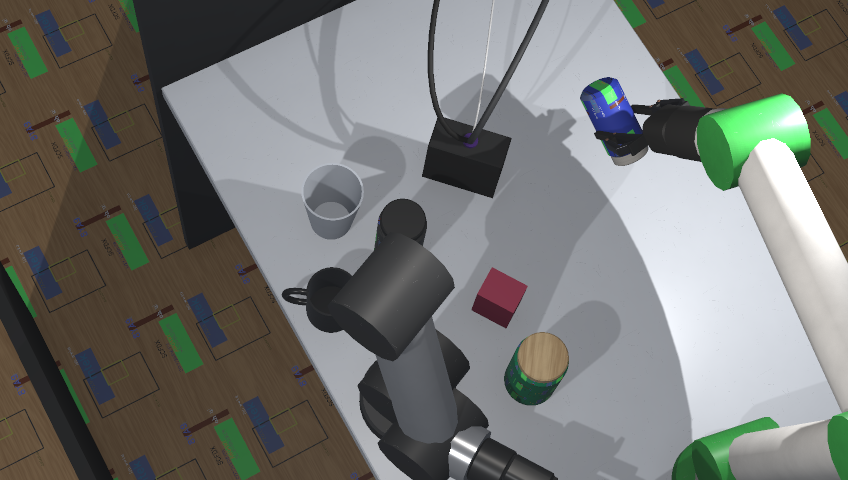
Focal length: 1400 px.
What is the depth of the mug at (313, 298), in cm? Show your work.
Actual size ≈ 7.7 cm
Opposite edges: (310, 321), (319, 270)
Size in pixels = √((319 − 310)² + (321 − 270)²) = 52 px
Depth = focal length × actual size ÷ size in pixels = 1400 × 7.7 ÷ 52 = 207.3 cm
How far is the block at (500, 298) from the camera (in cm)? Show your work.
Actual size ≈ 6.0 cm
Opposite edges: (481, 288), (517, 307)
Size in pixels = √((517 − 481)² + (307 − 288)²) = 41 px
Depth = focal length × actual size ÷ size in pixels = 1400 × 6.0 ÷ 41 = 204.9 cm
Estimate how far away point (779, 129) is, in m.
1.72
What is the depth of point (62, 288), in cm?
284.7
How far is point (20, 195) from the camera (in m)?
2.91
